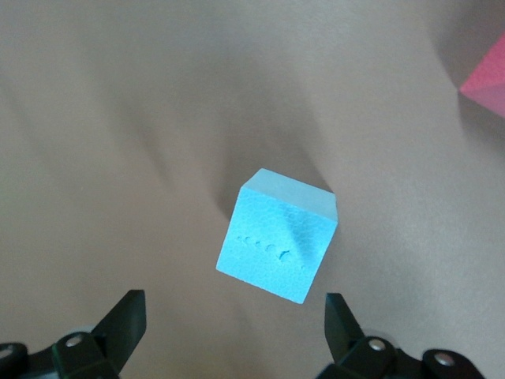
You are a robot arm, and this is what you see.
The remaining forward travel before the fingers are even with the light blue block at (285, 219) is 1.7 centimeters.
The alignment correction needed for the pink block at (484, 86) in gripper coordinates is 13.4 centimeters right and 11.9 centimeters up.
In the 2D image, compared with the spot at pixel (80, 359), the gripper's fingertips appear higher.
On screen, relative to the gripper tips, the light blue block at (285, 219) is higher.
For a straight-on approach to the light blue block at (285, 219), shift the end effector 2.8 centimeters right and 4.6 centimeters up.
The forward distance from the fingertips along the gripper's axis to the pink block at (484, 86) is 0.9 centimeters.
